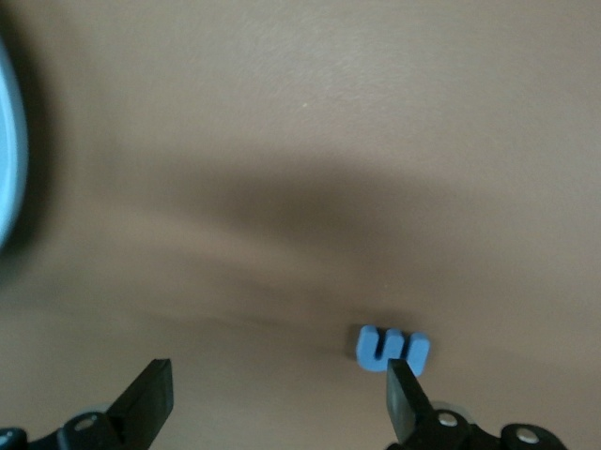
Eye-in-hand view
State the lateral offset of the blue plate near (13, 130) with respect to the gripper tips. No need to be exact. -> From here, 0.11 m to the left.
